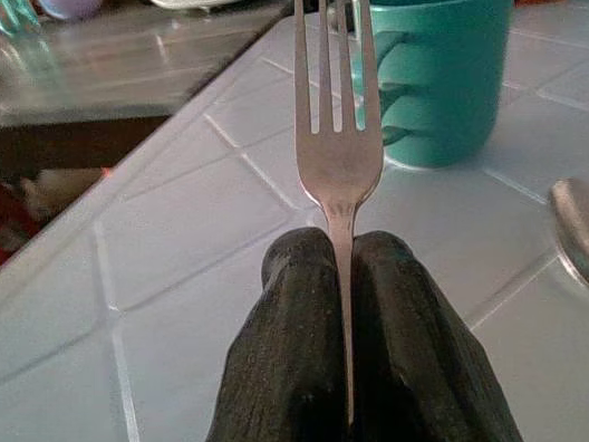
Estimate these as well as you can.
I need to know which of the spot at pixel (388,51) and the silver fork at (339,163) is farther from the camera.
The spot at pixel (388,51)
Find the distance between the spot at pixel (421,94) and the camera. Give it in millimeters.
225 mm
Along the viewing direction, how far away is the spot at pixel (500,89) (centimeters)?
23.5 cm
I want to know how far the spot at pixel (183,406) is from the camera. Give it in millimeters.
162 mm
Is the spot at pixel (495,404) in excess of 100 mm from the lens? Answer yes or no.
No
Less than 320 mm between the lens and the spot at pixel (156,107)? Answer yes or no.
No
